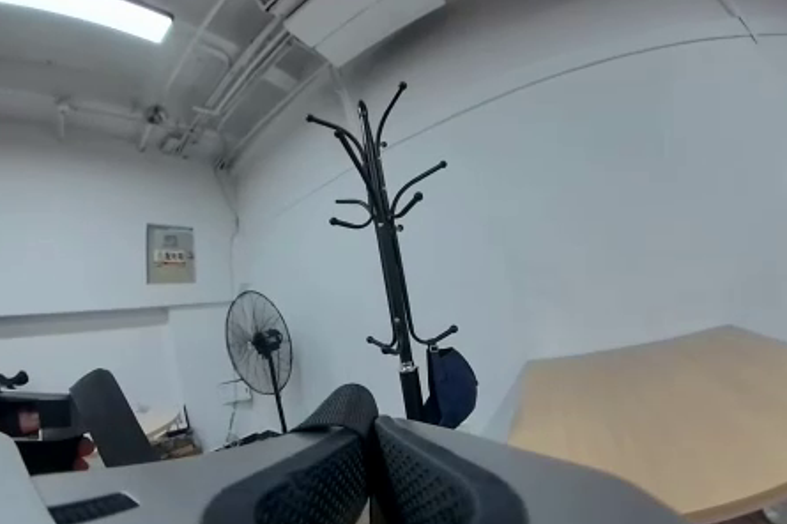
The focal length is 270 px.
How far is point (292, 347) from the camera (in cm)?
243.1
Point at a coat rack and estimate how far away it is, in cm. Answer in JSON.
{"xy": [384, 211], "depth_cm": 72.5}
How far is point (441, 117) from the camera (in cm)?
152.3
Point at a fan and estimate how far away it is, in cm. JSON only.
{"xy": [257, 339], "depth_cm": 208.5}
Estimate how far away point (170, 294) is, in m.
2.381
